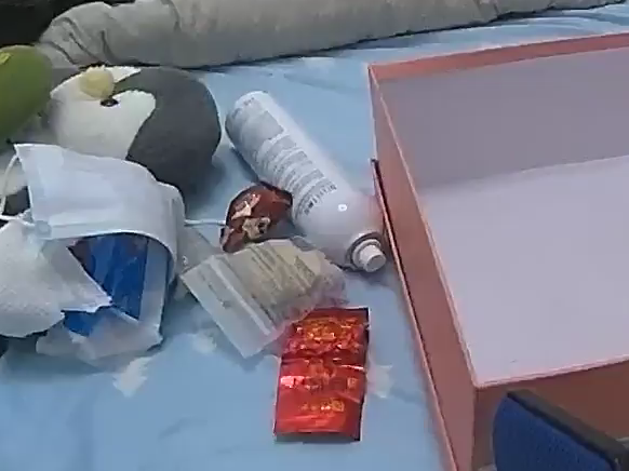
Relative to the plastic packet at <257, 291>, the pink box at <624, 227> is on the right in the image.
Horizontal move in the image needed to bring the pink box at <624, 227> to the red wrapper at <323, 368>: left.
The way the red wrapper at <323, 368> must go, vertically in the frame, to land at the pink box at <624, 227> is up.
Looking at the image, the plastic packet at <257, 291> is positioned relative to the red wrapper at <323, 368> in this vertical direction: up.
